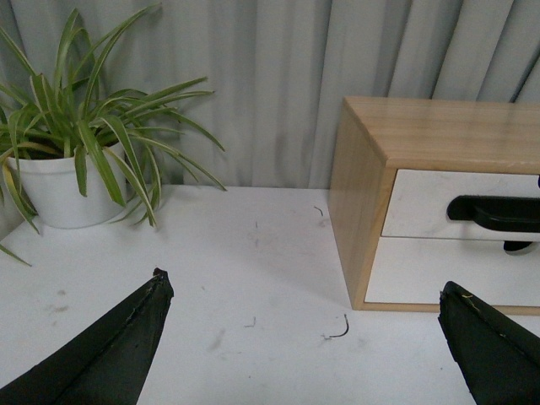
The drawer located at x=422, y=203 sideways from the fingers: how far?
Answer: Roughly 146mm right.
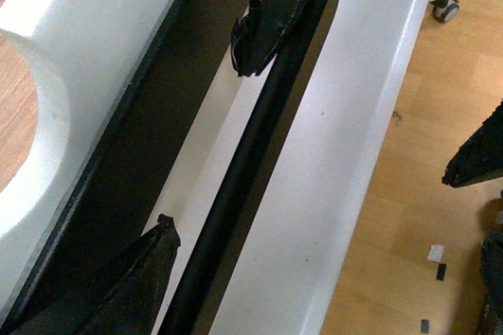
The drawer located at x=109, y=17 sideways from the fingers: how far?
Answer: Roughly 45mm left.
